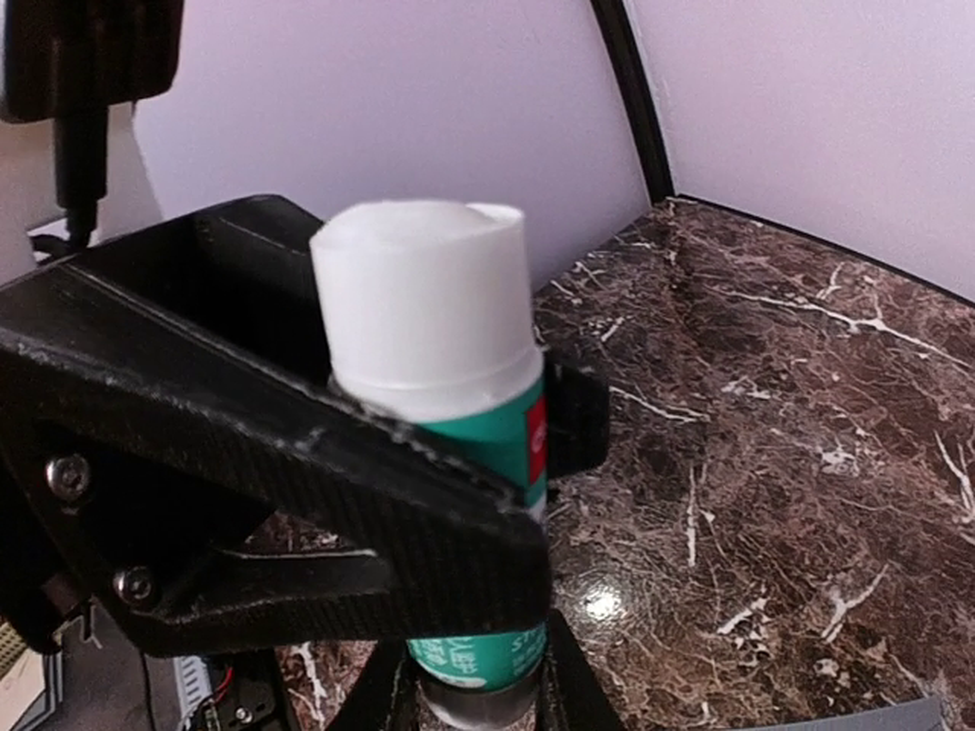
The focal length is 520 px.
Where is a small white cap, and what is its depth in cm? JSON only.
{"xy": [424, 285], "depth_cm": 4.9}
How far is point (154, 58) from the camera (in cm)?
6.4
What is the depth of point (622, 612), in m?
0.33
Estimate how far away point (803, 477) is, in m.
0.33
